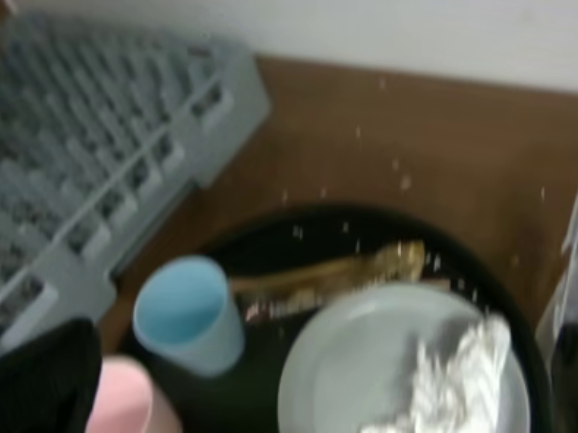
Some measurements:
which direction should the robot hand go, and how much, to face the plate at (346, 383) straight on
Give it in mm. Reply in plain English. It needs 17 millimeters to the right and 247 millimeters down.
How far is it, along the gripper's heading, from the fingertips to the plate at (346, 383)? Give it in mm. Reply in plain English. Roughly 205 millimeters.
